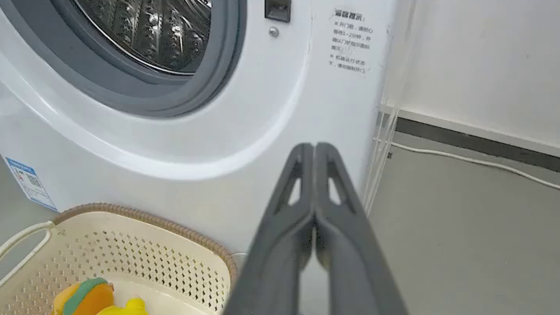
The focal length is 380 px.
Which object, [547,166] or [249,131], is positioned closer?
[249,131]

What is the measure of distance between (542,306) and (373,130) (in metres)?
0.531

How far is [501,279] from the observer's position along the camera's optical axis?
0.651 metres

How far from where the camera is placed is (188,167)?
48.7 cm

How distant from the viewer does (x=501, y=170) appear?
843mm

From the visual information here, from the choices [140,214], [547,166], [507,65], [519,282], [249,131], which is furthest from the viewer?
[547,166]

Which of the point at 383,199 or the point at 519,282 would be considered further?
the point at 383,199

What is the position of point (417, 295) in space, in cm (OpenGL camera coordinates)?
(22.8, -23.0, -63.4)

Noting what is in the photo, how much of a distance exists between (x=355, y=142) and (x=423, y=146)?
633 millimetres

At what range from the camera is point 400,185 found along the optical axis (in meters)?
0.818

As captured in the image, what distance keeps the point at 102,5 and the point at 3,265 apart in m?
0.473

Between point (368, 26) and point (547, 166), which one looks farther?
point (547, 166)

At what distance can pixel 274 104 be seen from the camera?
36.9 cm

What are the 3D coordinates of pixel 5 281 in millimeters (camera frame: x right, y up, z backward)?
(-353, -158, -513)

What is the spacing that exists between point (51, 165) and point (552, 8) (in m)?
0.900

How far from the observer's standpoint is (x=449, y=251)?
0.696 m

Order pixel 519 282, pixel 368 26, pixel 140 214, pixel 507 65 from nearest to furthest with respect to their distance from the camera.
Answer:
1. pixel 368 26
2. pixel 140 214
3. pixel 519 282
4. pixel 507 65

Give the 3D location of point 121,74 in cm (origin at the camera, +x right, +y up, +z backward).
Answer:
(-21.0, 11.1, -51.1)

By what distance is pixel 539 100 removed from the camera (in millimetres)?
748

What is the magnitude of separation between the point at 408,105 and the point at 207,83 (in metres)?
0.625

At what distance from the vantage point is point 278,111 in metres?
0.368

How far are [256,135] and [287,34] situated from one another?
0.121m

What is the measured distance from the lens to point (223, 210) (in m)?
0.490
